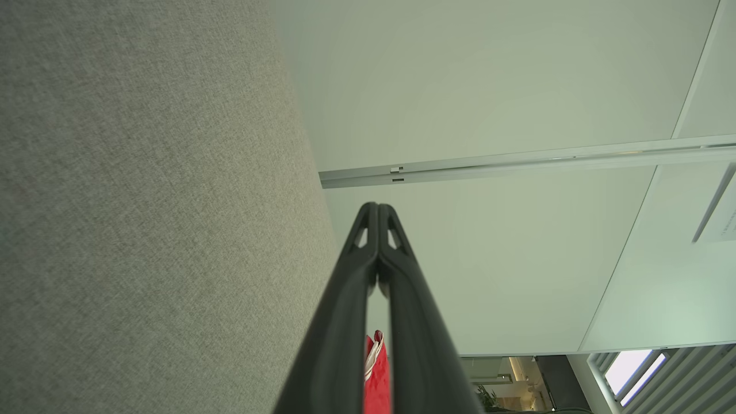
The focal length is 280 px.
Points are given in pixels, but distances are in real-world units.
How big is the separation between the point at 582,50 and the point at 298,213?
69.8 cm

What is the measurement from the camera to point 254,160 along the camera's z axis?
0.24m

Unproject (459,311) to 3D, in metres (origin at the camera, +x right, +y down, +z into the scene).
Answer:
(0.349, 0.422, 1.032)

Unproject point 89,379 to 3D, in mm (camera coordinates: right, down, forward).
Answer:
(-123, 81, 116)

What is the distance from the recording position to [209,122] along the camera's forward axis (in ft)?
0.63

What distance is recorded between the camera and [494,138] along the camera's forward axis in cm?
71.2

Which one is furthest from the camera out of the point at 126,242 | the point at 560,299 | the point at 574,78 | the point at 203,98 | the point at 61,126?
the point at 560,299

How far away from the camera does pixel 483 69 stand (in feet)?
2.08

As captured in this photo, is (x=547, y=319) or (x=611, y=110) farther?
(x=547, y=319)

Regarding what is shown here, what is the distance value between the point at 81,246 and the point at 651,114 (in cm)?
99.0

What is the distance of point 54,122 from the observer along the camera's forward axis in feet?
0.35

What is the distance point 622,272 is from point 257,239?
1.14 m

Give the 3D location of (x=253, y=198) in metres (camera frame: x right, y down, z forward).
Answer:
(-0.094, 0.000, 0.236)

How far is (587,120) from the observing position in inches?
26.01

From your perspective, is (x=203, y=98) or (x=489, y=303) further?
(x=489, y=303)

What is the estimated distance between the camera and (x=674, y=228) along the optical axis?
768mm

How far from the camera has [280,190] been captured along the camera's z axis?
0.28 metres

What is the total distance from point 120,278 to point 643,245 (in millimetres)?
1187

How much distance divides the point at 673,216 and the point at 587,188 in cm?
28.7

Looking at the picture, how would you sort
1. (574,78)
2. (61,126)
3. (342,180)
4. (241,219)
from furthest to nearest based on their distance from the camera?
(342,180)
(574,78)
(241,219)
(61,126)

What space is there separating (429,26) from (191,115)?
1.929 ft

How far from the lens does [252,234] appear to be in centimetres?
23.2

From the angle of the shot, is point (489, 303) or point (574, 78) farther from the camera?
point (489, 303)
